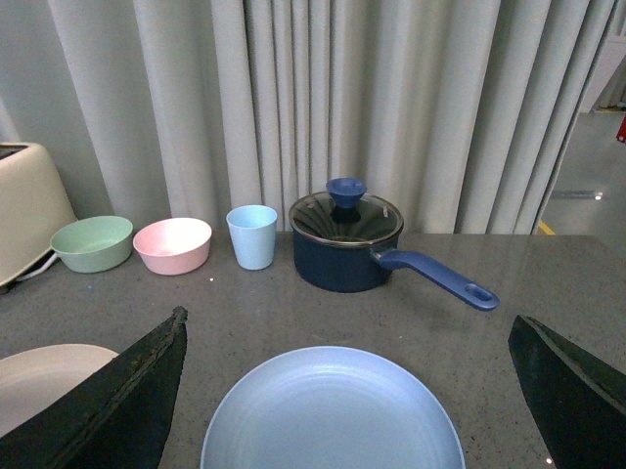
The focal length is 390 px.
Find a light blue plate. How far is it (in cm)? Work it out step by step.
Pixel: (333, 415)
Edge pixels: (218, 407), (442, 407)
Apparent size = 442 - 218 = 224 px
Physical size ≈ 20.7 cm
Distance = focal length × physical size / apparent size = 390 × 20.7 / 224 = 36.0 cm
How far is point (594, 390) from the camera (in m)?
0.073
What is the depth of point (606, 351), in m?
0.467
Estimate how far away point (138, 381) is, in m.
0.075
